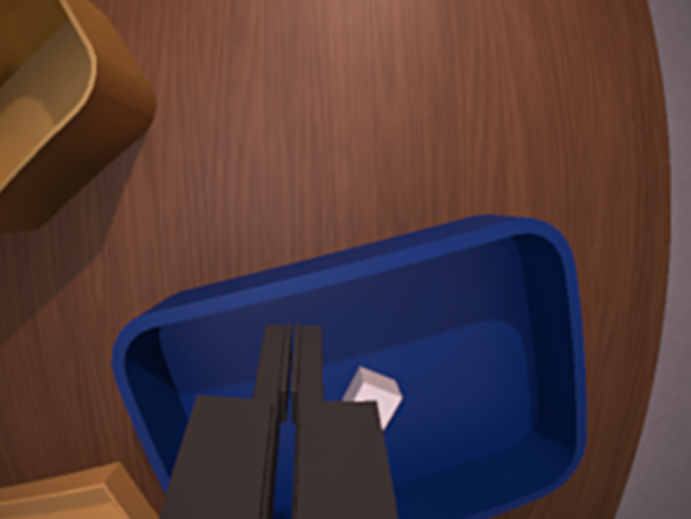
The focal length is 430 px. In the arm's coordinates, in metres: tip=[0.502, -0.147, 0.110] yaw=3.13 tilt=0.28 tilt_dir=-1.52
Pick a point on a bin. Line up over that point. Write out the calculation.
Bin: pixel (410, 327)
Spot straight below the gripper: (303, 287)
Error right in the image ≈ 0.064 m
Error up in the image ≈ -0.035 m
Image right, in the arm's axes = (cos(yaw), sin(yaw)) = (cos(3.13), sin(3.13)) = (-1.000, 0.012)
Image up, in the arm's axes = (-sin(yaw), cos(yaw)) = (-0.012, -1.000)
Move = error right × image right + error up × image up = 0.064 × (-1.000, 0.012) + (-0.035) × (-0.012, -1.000) = (-0.064, 0.036) m
Goal = tip + move = (0.502, -0.147) + (-0.064, 0.036) = (0.438, -0.111) m
Distance to move = √((-0.064)² + 0.036²) = 0.073 m
Lined up before moving (within 0.02 m)? 0.073 ≥ 0.02, so no
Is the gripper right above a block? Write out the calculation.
Block: pixel (374, 391)
Spot straight below the gripper: (303, 287)
Error right in the image ≈ 0.040 m
Error up in the image ≈ -0.067 m
Image right, in the arm's axes = (cos(yaw), sin(yaw)) = (cos(3.13), sin(3.13)) = (-1.000, 0.012)
Image up, in the arm's axes = (-sin(yaw), cos(yaw)) = (-0.012, -1.000)
Move = error right × image right + error up × image up = 0.040 × (-1.000, 0.012) + (-0.067) × (-0.012, -1.000) = (-0.039, 0.067) m
Goal = tip + move = (0.502, -0.147) + (-0.039, 0.067) = (0.463, -0.080) m
Distance to move = √((-0.039)² + 0.067²) = 0.078 m
Lined up (within 0.02 m)? 0.078 ≥ 0.02, so no
